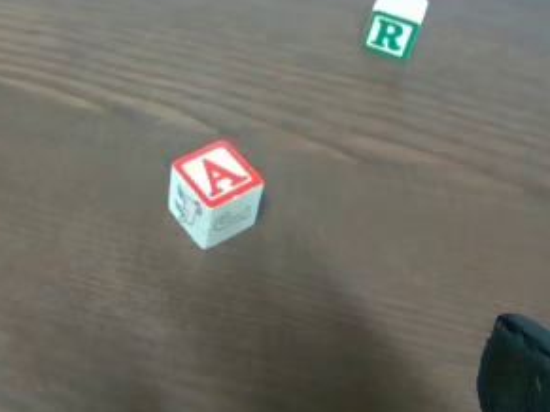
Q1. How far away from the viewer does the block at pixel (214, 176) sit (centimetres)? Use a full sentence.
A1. Looking through the camera, the block at pixel (214, 176) is about 26 cm away.

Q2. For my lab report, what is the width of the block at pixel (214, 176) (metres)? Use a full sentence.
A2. The breadth of the block at pixel (214, 176) is about 0.04 m.

